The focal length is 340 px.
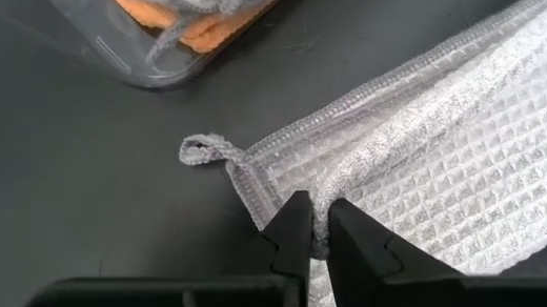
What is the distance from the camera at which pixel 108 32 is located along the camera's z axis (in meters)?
0.15

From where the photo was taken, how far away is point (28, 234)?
148 millimetres

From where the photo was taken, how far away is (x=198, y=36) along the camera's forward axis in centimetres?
13.9

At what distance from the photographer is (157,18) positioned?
13.6 centimetres

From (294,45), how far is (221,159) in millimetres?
63

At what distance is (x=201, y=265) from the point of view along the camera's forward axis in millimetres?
148

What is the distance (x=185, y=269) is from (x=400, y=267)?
0.365 feet

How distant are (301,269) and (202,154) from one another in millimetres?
97

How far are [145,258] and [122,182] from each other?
3.4 cm

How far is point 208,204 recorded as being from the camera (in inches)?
5.95

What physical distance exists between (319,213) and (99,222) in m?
0.10

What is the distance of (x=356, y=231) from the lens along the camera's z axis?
0.07 m

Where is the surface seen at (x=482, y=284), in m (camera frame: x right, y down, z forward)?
(0.022, 0.014, 0.034)

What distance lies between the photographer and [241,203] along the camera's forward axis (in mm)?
151

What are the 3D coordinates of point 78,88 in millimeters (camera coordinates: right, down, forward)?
(-88, -29, 155)

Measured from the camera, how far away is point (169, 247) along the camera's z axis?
0.489 ft

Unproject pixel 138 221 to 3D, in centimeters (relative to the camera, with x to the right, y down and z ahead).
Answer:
(-5.9, 2.9, 15.0)
